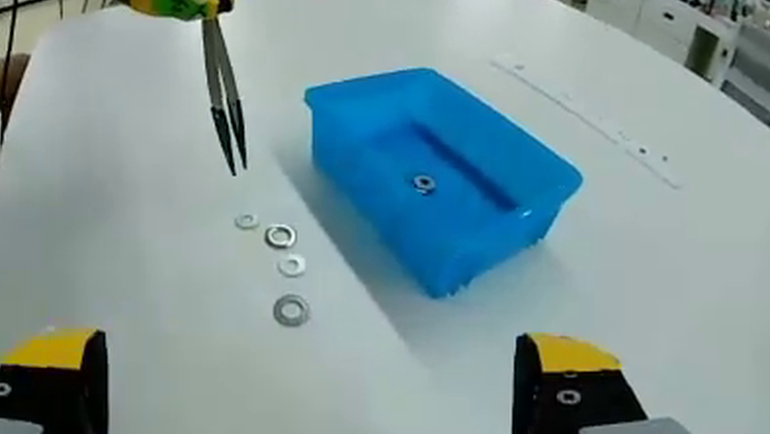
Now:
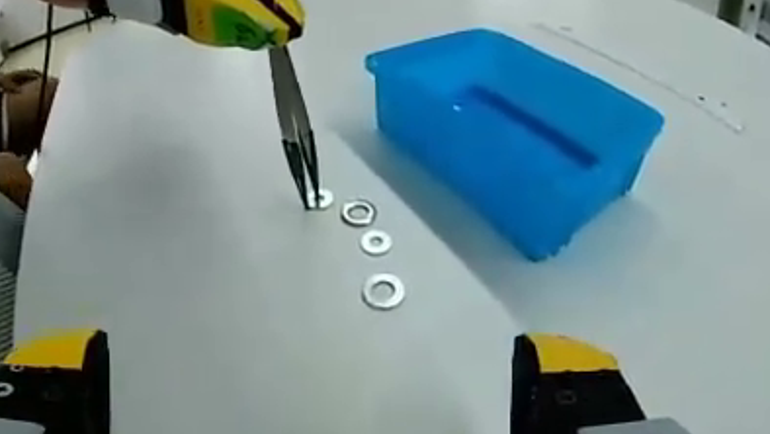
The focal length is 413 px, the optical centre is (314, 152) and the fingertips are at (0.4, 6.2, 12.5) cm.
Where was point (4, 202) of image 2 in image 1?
out of view
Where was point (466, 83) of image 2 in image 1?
[401, 120]
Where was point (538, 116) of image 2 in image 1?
[467, 158]
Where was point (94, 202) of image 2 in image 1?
[49, 200]
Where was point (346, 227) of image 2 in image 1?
[268, 248]
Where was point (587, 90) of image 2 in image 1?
[512, 140]
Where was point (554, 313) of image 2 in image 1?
[449, 348]
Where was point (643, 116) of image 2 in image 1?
[562, 171]
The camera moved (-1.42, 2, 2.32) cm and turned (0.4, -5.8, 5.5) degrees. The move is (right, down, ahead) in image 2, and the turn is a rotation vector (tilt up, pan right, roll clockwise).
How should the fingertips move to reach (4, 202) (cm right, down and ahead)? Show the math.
Same point in image 1: out of view, so can't triangulate
Depth ≈ 23.7 cm
Right of the camera ≈ -22.5 cm
Down from the camera ≈ 3.6 cm
From the fingertips = (right, down, depth) − fingertips = (-22.5, 3.6, 23.7) − (0.4, 6.2, 12.5) = (-22.9, -2.6, 11.2) cm
Between the fingers? no
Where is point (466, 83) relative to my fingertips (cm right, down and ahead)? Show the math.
Same point in image 1: (401, 120)
Lens distortion: too large to triangulate
Depth ≈ 31.2 cm
Right of the camera ≈ 12.1 cm
Down from the camera ≈ -5.6 cm
From the fingertips = (right, down, depth) − fingertips = (12.1, -5.6, 31.2) − (0.4, 6.2, 12.5) = (11.7, -11.8, 18.7) cm
Between the fingers? no
